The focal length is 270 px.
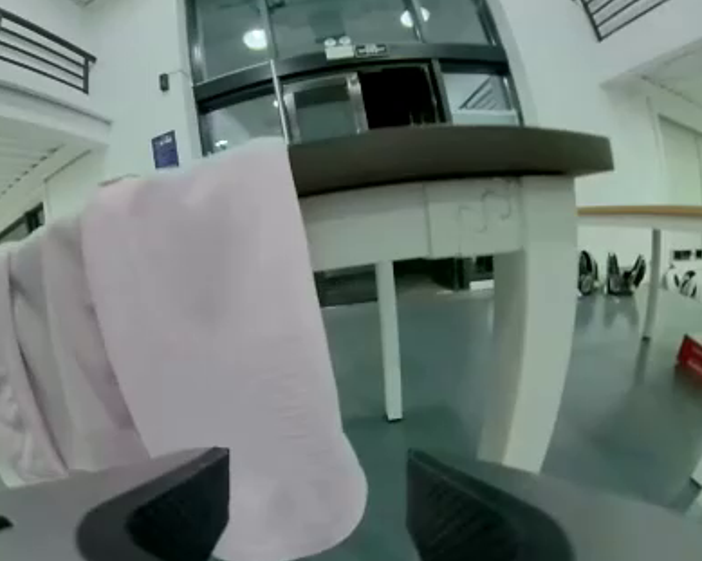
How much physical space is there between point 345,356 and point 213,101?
3.010m

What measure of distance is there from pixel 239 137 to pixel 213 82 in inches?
28.27

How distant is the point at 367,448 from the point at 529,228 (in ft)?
3.191

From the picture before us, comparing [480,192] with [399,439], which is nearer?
[480,192]

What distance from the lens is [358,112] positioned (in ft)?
8.680

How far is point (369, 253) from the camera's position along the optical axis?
0.177 meters

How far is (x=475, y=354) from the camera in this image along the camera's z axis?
152.7cm

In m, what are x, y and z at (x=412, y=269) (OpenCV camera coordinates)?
(0.805, -0.149, 3.605)

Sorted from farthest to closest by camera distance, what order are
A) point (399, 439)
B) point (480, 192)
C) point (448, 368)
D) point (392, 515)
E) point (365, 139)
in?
point (448, 368), point (399, 439), point (392, 515), point (480, 192), point (365, 139)

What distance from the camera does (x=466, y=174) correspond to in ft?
0.519

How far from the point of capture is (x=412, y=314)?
93.38 inches

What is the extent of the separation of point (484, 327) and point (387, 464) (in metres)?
1.425

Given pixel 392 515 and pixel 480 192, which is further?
pixel 392 515

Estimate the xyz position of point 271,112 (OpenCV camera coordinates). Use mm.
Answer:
(-794, -1829, 2674)

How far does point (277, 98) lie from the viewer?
2.542m

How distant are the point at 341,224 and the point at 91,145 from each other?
371.0 centimetres

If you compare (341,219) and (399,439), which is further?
(399,439)

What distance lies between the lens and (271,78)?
2.507 meters

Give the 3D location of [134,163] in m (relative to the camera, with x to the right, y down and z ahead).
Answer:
(-2.257, -1.359, 2.325)

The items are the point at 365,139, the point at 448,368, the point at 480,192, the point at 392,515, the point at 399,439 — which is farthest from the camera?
the point at 448,368

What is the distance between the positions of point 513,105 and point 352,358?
3277mm

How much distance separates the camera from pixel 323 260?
0.581 feet

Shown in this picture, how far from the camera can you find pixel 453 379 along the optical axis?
1296mm
